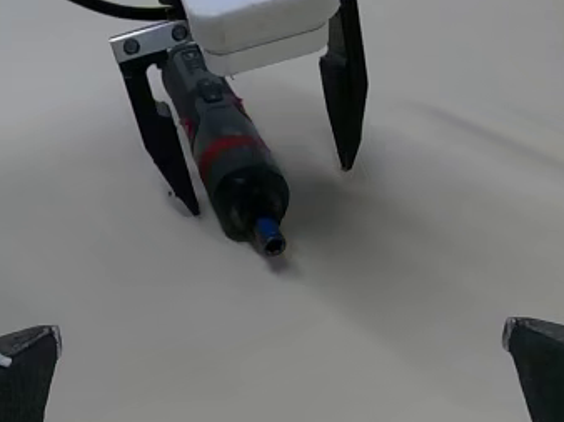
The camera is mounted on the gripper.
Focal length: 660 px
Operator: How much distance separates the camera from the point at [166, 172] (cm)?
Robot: 29.3 cm
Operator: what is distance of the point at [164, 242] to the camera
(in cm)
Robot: 29.5 cm
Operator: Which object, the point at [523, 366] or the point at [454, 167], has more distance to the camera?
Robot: the point at [454, 167]
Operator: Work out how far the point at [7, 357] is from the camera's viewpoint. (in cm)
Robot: 7.7 cm
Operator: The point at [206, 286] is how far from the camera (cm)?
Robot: 27.0 cm
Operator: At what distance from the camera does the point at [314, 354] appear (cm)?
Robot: 23.8 cm
